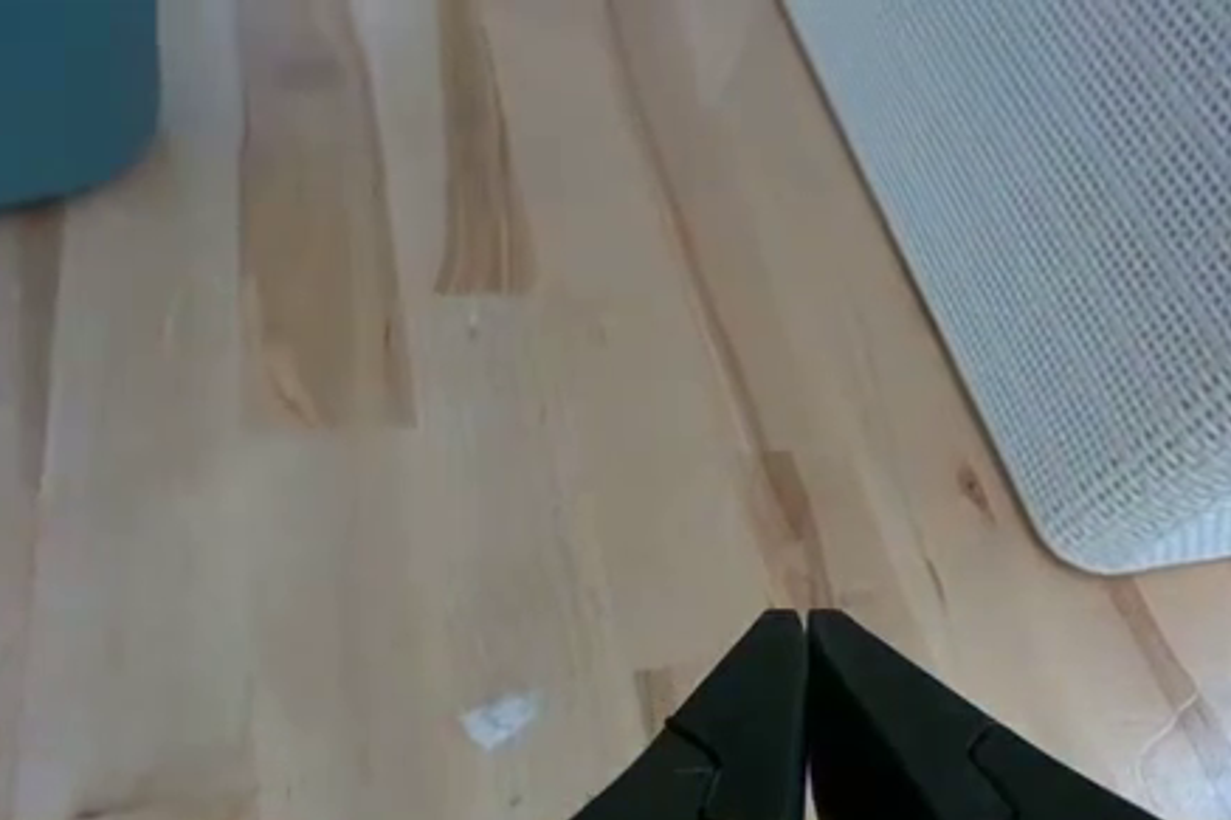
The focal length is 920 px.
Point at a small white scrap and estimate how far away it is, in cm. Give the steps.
Location: (494, 722)
Endpoints: (469, 734), (540, 705)
Apparent size = √((540 - 469)² + (734 - 705)²) = 77 px
True size ≈ 1.8 cm
Distance from the camera = focal length · true size / apparent size = 920 · 1.8 / 77 = 21.5 cm
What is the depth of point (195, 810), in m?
0.191
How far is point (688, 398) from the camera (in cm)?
28.7
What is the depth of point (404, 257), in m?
0.282
